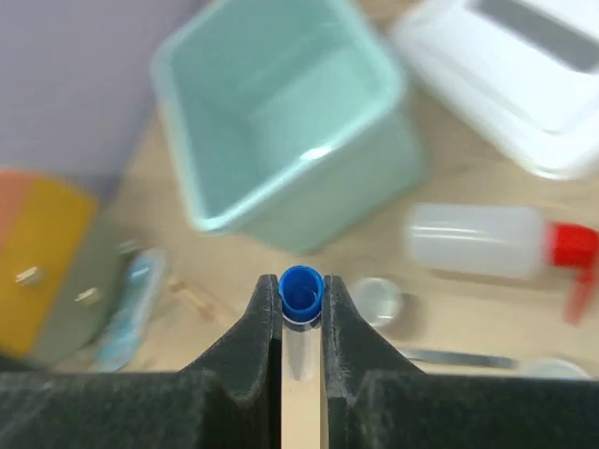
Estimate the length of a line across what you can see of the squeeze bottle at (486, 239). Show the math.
Real size ≈ 15.0 cm
Edge pixels: (414, 211), (596, 282)
Size in the image = sqrt((596 - 414)^2 + (282 - 211)^2) = 195 px
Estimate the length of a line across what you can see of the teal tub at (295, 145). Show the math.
Real size ≈ 21.7 cm
Edge pixels: (179, 180), (382, 44)
Size in the image = sqrt((382 - 179)^2 + (180 - 44)^2) = 244 px
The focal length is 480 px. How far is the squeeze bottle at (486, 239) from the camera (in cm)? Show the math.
Distance from the camera = focal length * real size / size in the image = 480 * 15.0 / 195 = 36.9 cm
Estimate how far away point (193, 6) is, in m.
0.881
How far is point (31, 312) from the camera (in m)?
0.550
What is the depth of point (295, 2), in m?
0.554
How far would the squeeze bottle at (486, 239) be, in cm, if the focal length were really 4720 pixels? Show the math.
Distance from the camera = focal length * real size / size in the image = 4720 * 15.0 / 195 = 363.1 cm
